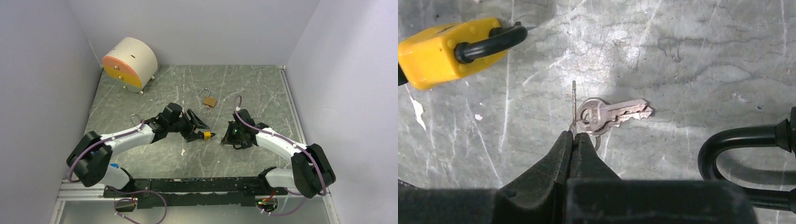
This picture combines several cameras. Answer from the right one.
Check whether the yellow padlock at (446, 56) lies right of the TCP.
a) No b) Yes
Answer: a) No
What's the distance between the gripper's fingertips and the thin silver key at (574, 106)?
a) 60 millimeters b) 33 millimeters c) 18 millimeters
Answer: b) 33 millimeters
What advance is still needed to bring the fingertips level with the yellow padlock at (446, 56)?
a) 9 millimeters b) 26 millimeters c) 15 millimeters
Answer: b) 26 millimeters
